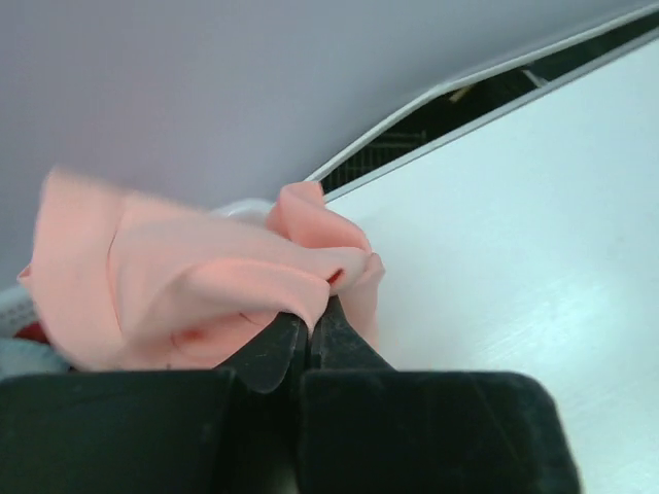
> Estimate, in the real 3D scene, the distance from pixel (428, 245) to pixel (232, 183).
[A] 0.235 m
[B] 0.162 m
[A] 0.235 m
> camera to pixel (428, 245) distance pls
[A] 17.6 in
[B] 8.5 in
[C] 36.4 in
[A] 17.6 in
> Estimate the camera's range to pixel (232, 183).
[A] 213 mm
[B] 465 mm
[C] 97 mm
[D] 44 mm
[B] 465 mm
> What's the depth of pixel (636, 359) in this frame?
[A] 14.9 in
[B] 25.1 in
[A] 14.9 in
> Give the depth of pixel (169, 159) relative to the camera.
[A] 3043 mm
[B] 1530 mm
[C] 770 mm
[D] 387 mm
[D] 387 mm
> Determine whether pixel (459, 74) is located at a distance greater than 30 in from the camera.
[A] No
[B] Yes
[A] No
